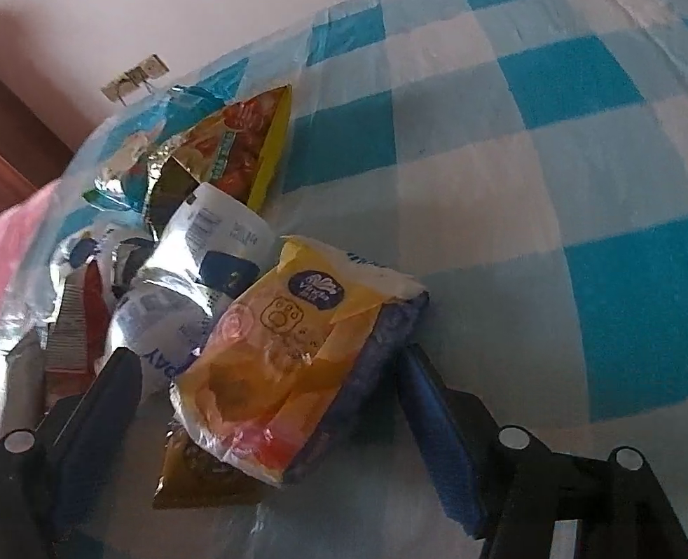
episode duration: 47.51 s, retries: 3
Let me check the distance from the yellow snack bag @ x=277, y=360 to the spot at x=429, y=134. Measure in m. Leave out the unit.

0.119

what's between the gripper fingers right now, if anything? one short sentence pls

An orange and yellow packet with a dark blue oval logo is between the fingers.

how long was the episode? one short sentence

The episode lasted 47.51 s.

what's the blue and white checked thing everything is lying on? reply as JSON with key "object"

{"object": "tablecloth"}

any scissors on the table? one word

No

